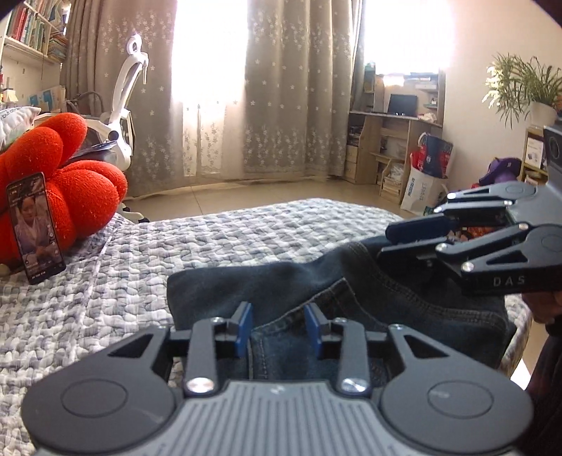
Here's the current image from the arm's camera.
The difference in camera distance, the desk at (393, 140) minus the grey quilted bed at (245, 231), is 1.70 meters.
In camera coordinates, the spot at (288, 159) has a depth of 2.19 meters.
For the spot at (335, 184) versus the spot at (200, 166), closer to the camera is the spot at (200, 166).
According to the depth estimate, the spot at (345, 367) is 0.07 meters from the camera.
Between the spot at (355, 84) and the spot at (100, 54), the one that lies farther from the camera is the spot at (355, 84).
